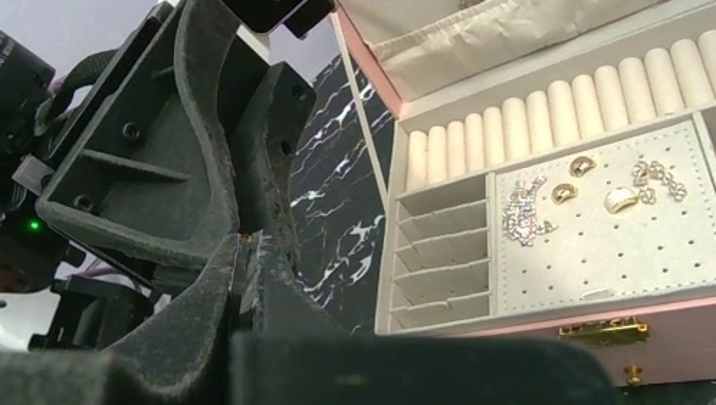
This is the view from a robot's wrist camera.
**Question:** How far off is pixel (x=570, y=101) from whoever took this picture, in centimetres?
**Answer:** 38.8 cm, roughly.

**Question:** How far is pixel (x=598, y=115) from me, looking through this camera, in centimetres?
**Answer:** Its depth is about 37.0 cm.

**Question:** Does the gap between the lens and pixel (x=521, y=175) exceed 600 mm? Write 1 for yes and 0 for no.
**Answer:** 0

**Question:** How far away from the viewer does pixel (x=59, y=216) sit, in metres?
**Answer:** 0.178 m or so.

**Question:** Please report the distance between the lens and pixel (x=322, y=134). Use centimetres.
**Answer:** That's 64.1 cm.

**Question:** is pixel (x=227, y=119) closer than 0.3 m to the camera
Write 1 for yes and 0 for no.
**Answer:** 1

